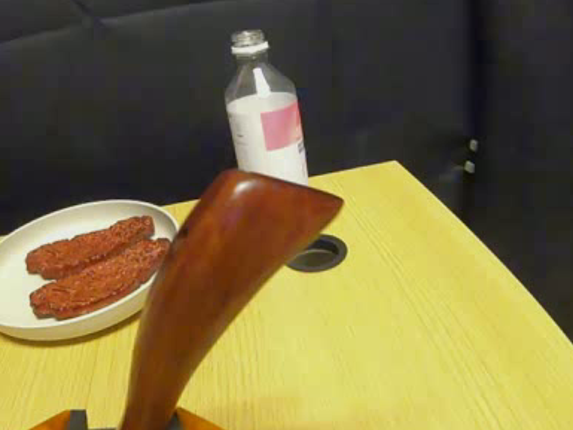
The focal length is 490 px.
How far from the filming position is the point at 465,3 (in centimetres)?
63.4

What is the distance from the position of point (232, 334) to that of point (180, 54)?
0.40 m

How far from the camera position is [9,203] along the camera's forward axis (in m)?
0.57

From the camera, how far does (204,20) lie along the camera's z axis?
0.54 meters

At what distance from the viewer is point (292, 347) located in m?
0.30

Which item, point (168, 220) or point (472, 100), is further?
point (472, 100)

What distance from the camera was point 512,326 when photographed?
28.7 centimetres

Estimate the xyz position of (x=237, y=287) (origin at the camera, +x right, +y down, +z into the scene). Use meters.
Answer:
(-0.009, 0.016, 0.092)

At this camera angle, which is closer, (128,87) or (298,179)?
(298,179)

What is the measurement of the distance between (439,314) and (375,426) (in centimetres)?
10.4

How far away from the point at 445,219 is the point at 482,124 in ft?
1.28

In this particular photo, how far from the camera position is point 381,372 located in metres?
0.27

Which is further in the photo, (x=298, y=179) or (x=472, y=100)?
(x=472, y=100)

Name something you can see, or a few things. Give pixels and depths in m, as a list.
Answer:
- wooden spoon [209, 284]: 0.091 m

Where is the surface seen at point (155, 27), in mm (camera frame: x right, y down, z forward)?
(-145, -259, 522)

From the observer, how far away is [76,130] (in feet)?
1.81

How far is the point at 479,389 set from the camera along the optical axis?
24.8 cm

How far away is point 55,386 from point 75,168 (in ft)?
1.27
